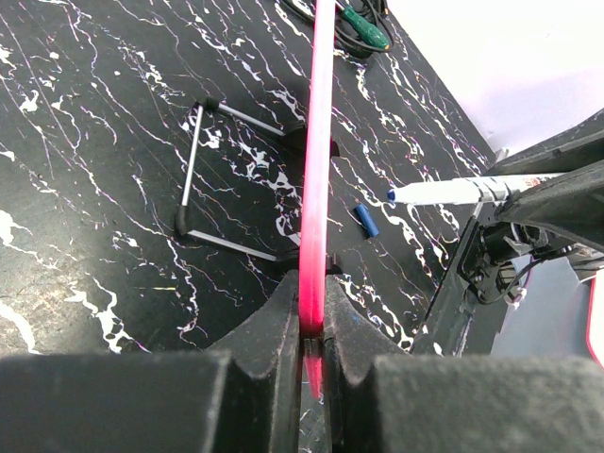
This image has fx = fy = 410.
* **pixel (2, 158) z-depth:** 30 centimetres
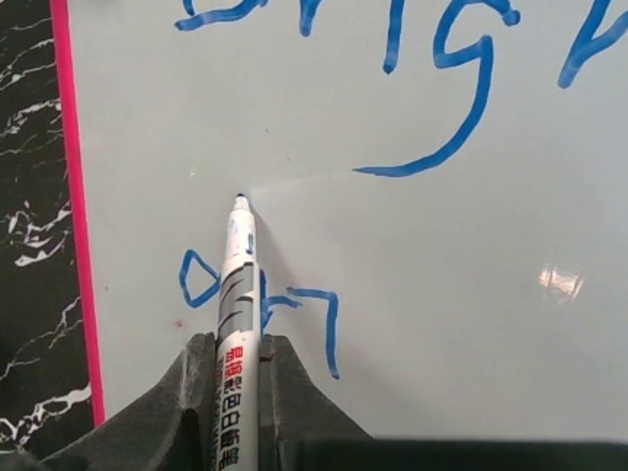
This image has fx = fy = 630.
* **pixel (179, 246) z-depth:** 21 centimetres
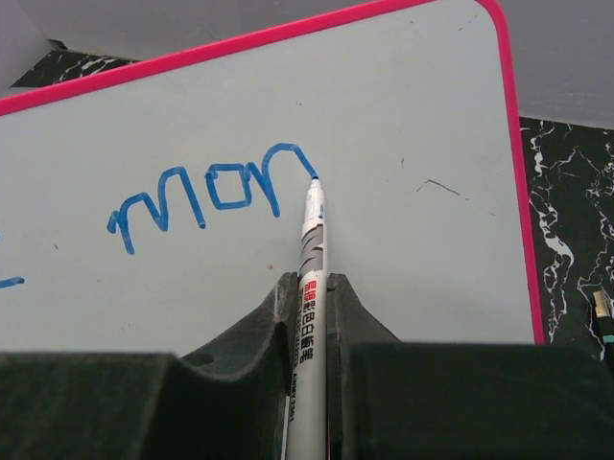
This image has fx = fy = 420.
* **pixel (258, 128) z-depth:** 17 centimetres
